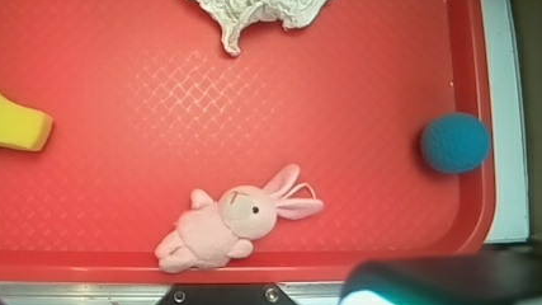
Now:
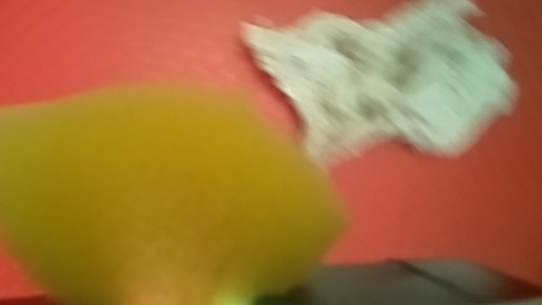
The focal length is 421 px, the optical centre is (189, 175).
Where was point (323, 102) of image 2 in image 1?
[226, 8]
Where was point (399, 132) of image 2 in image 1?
[272, 16]
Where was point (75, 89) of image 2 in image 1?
[80, 36]
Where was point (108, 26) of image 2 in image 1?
out of view
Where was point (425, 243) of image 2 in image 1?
[311, 86]
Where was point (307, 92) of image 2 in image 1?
[216, 4]
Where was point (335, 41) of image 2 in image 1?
out of view
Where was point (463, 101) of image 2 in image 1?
out of view
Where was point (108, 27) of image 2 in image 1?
out of view
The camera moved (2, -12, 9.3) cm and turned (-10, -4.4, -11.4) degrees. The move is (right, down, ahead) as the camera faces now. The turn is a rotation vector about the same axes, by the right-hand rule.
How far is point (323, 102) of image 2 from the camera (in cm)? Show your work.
Same point in image 1: (226, 8)
Lens distortion: small
Corrected for the turn = (226, 8) rotated by (10, 4.4, 11.4) degrees = (307, -71)
Disparity in y = -71 − 102 = -173 px
Pixels from centre = -71 − 175 = -246 px
Depth = (focal length × move down − pixels from centre × move ahead) / disparity = (421 × (-12) − (-246) × 9.3) / (-173) = (-5052 − (-2287.8)) / (-173) = -2764.2 / (-173) = 16.0 cm
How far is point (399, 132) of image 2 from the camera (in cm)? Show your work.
Same point in image 1: (272, 16)
Lens distortion: small
Corrected for the turn = (272, 16) rotated by (10, 4.4, 11.4) degrees = (356, -53)
Disparity in y = -53 − 132 = -185 px
Pixels from centre = -53 − 175 = -228 px
Depth = (focal length × move down − pixels from centre × move ahead) / disparity = (421 × (-12) − (-228) × 9.3) / (-185) = (-5052 − (-2120.4)) / (-185) = -2931.6 / (-185) = 15.8 cm
